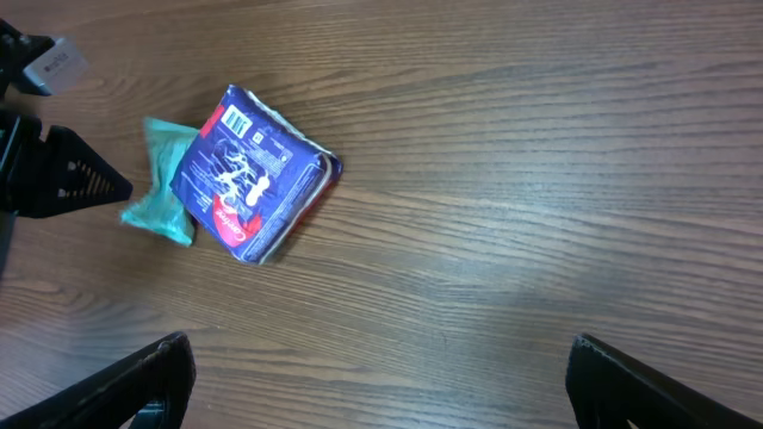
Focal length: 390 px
Q: how much left or right till im lined up with the barcode
A rough figure will do.
A: left: 133 mm
Q: Do we move right or left to line up with the green packet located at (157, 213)?
A: left
Q: what's the forward distance to the green packet from the fingertips along the gripper's axis
A rough figure will do.
A: 325 mm
